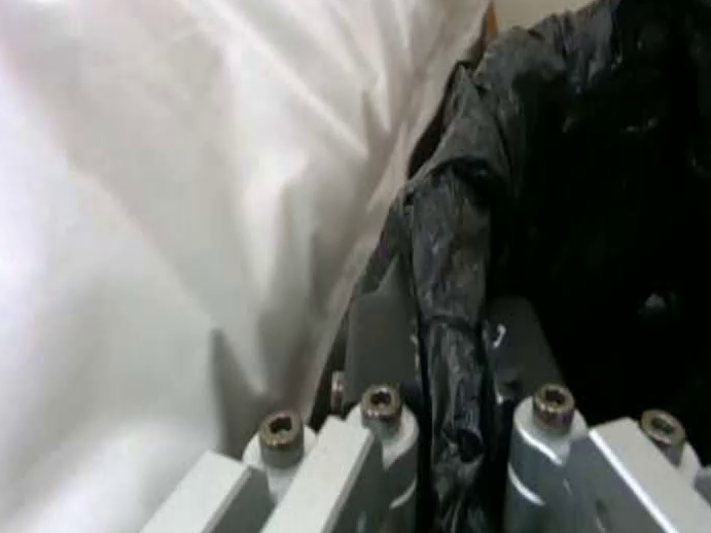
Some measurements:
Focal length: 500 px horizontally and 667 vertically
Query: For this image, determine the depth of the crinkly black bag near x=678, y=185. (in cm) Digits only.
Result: 17.3
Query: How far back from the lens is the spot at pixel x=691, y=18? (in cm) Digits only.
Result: 15.4
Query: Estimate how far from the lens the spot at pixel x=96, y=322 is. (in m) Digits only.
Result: 0.125
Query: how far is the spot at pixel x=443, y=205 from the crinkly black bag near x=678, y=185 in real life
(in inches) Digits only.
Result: 4.0
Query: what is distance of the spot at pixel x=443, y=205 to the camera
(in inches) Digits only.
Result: 5.2
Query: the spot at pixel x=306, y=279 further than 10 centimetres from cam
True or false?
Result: true
